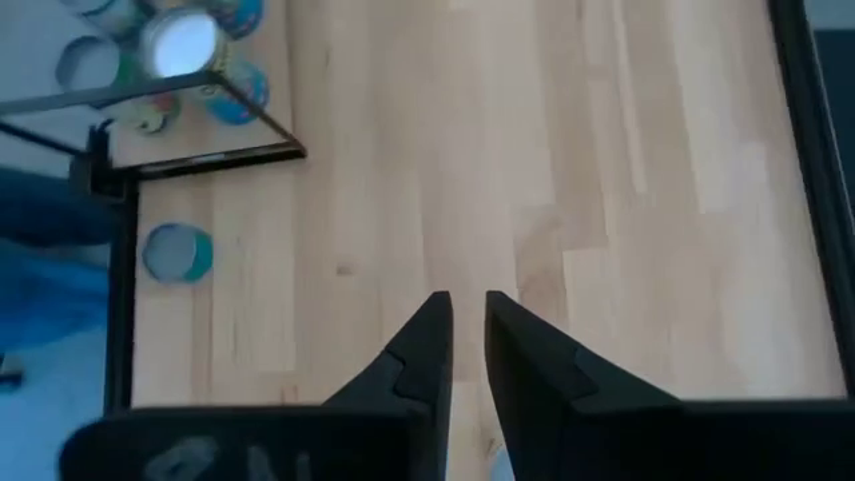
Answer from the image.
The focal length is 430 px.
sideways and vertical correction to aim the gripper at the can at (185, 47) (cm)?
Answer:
21.7 centimeters left, 8.0 centimeters up
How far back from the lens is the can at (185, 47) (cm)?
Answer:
36.4 centimeters
